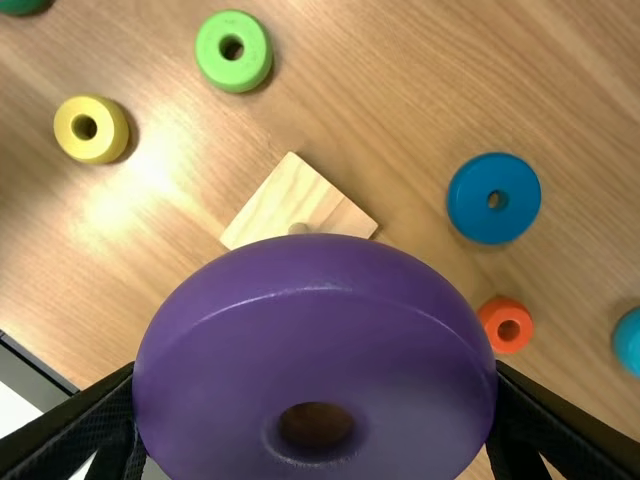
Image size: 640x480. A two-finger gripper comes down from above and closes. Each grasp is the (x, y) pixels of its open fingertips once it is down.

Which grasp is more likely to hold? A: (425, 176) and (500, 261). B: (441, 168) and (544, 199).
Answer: B

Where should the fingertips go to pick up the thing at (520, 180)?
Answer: [[478, 254], [499, 139]]

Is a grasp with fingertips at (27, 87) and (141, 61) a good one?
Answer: No

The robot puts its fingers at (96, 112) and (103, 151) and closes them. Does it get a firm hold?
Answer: No

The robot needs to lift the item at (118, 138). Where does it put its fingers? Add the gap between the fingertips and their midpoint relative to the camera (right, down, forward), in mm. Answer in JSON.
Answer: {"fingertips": [[92, 178], [104, 83]], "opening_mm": 69, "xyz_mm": [-159, -81, 283]}

